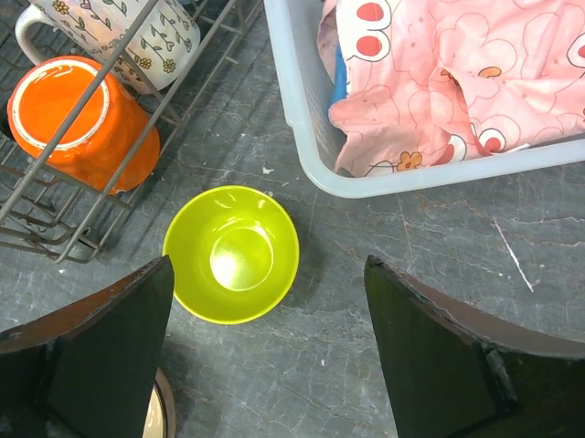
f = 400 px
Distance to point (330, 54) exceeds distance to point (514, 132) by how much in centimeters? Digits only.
7.0

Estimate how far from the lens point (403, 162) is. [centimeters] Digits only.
35.1

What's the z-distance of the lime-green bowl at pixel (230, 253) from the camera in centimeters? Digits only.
36.2

